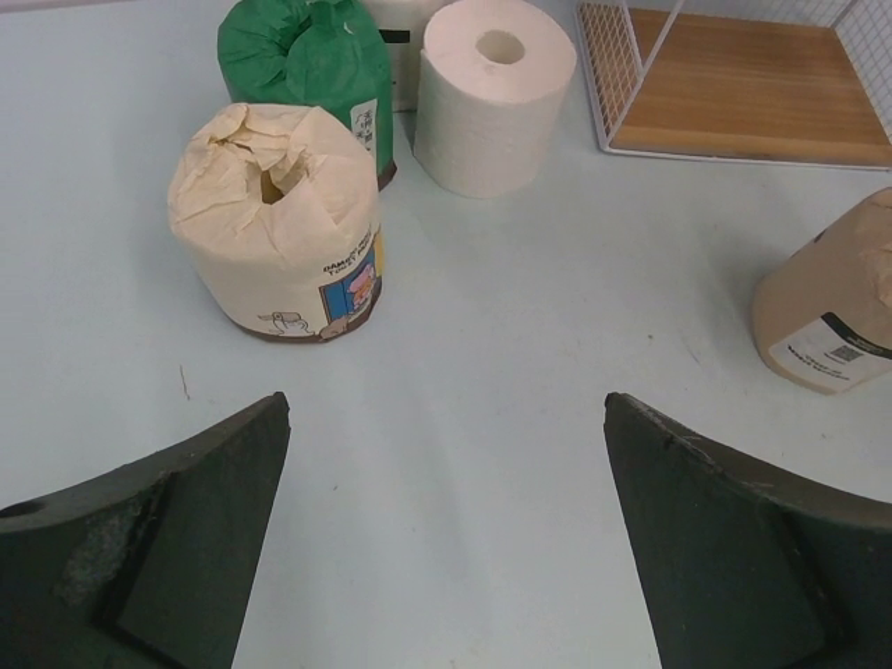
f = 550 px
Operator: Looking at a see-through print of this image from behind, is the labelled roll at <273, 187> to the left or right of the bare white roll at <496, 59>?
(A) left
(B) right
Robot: (B) right
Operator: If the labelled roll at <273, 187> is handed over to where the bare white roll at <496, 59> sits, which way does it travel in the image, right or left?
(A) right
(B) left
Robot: (A) right
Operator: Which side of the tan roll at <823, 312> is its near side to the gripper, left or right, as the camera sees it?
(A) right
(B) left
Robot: (B) left
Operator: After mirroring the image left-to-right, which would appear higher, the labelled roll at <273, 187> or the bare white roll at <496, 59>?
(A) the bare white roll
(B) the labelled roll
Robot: (A) the bare white roll
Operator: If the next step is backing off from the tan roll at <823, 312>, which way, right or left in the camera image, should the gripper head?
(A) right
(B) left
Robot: (B) left
